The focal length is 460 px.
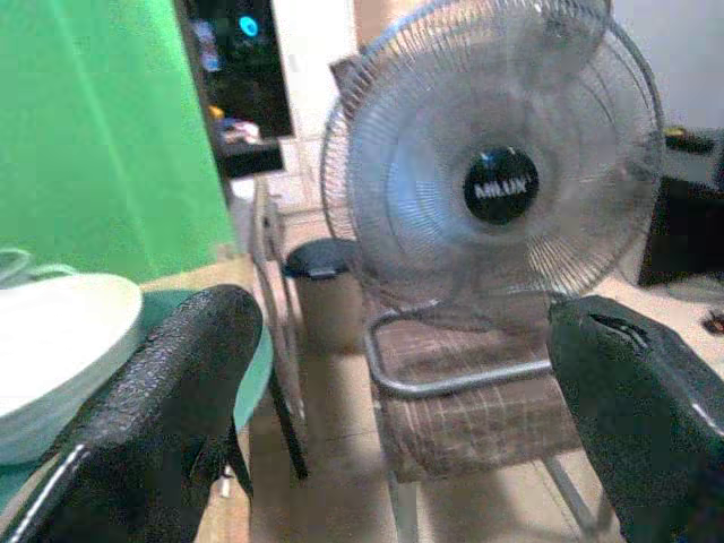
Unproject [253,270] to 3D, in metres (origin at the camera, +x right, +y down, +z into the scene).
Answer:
(-0.114, 0.000, 0.472)

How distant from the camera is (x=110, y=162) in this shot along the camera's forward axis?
398 mm

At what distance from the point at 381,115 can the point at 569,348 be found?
493 millimetres

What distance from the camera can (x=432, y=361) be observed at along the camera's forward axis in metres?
0.70

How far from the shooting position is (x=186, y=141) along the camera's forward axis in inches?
15.86

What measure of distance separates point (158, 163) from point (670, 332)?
16.48 inches

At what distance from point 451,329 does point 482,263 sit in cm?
18.2

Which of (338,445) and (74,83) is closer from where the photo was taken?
(74,83)

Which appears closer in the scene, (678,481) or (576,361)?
(678,481)

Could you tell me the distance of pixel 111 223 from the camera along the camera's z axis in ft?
1.38

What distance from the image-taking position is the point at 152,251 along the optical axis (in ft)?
1.44

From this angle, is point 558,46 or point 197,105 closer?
point 197,105

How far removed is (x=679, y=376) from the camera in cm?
6.6

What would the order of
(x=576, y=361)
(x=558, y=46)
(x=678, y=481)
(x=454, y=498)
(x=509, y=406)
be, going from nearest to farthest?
(x=678, y=481) < (x=576, y=361) < (x=558, y=46) < (x=509, y=406) < (x=454, y=498)

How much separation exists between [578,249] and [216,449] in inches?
23.62

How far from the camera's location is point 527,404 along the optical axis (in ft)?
2.02

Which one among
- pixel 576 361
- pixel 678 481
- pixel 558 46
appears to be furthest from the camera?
pixel 558 46

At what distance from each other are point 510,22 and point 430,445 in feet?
1.74

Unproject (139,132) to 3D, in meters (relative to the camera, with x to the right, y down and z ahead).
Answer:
(-0.194, -0.119, 0.393)

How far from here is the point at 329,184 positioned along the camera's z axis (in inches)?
23.59

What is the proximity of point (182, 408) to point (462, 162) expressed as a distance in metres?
0.52

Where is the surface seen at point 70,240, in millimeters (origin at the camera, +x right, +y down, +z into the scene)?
(-269, -28, 418)

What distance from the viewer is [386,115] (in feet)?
1.77
